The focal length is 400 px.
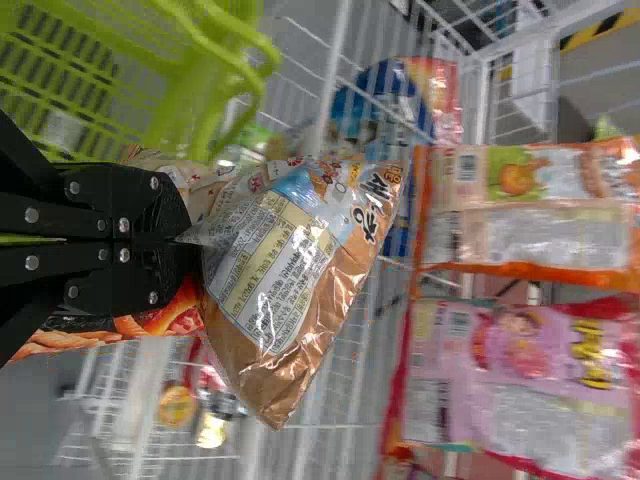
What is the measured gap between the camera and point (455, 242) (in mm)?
383

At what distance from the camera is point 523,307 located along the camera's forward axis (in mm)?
362

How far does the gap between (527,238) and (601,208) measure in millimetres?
68

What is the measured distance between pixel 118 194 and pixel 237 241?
0.055 m

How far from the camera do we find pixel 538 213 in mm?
365

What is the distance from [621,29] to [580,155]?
1838 mm

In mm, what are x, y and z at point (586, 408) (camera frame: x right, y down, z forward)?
(204, 133, 304)

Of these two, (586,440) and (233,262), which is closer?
(233,262)

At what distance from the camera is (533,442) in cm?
29.8

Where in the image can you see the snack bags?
[285, 264]

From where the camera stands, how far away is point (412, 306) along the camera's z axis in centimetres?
39.1

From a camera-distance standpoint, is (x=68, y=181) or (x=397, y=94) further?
(x=397, y=94)

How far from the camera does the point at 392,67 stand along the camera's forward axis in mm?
514

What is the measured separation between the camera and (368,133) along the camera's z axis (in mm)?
531

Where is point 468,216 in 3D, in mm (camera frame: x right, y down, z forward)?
(141, -21, 385)

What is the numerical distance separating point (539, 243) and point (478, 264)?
0.185ft

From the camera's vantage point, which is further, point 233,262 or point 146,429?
point 146,429

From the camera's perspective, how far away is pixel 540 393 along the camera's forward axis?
1.025 ft
